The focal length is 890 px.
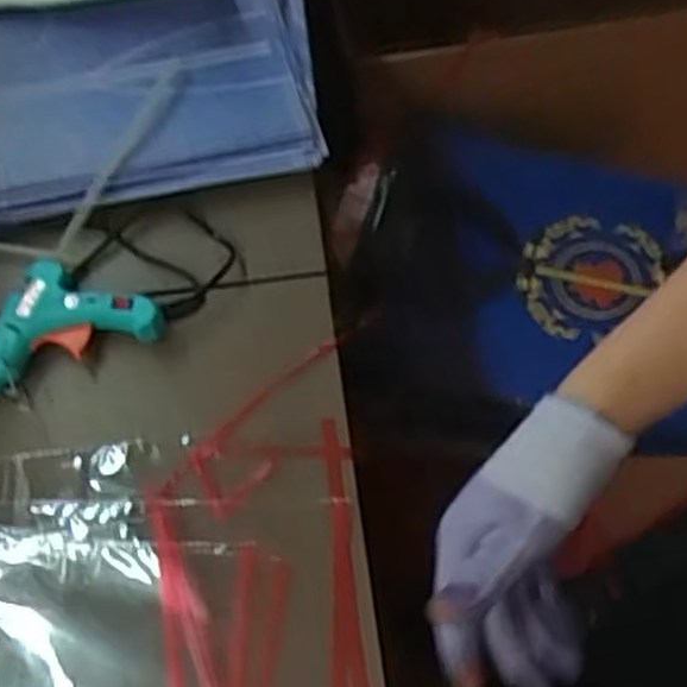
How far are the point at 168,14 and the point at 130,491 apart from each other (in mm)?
451

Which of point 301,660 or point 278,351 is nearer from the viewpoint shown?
point 301,660

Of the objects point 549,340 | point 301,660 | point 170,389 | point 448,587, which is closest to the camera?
point 448,587

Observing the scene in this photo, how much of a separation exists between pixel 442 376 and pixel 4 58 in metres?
0.47

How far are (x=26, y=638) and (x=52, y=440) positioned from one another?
147 mm

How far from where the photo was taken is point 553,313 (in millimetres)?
847

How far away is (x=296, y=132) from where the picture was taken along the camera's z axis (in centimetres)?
74.3

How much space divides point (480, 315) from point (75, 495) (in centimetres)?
43.8

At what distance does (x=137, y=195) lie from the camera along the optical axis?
2.351 feet

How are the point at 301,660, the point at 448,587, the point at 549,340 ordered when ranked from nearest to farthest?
the point at 448,587 < the point at 301,660 < the point at 549,340

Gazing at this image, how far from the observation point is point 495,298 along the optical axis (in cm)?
87.3

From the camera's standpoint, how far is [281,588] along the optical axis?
542 mm

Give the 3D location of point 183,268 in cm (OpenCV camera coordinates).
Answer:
(-11.9, -5.6, 67.6)

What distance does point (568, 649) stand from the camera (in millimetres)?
446

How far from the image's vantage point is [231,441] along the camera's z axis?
60.2cm

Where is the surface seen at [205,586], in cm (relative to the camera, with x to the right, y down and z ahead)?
(-8.5, 14.9, 54.1)

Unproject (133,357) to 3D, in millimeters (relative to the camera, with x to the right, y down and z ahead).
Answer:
(-153, 10, 655)

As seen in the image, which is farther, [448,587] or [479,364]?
[479,364]

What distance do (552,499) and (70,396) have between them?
373mm

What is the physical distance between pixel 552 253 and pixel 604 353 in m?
0.47

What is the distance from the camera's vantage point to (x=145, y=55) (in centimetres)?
78.7

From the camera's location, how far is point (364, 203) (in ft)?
3.16

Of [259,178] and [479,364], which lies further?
[479,364]
